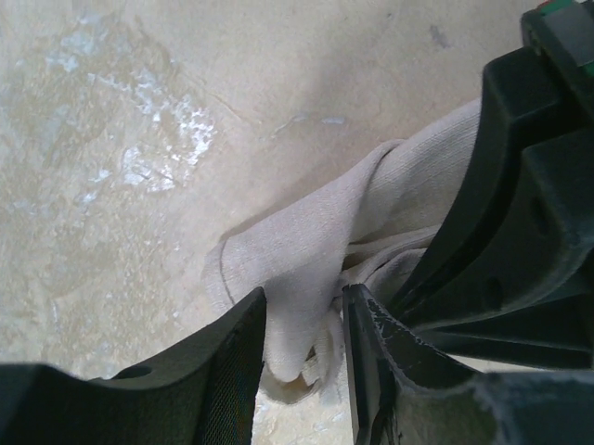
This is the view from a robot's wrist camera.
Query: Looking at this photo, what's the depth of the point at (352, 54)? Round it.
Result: 16 centimetres
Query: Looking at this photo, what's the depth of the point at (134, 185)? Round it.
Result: 18 centimetres
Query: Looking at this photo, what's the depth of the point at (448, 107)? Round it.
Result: 16 centimetres
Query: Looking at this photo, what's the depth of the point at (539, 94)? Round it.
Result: 8 centimetres
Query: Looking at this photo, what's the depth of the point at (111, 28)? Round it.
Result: 17 centimetres
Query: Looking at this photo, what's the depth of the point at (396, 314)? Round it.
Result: 14 centimetres
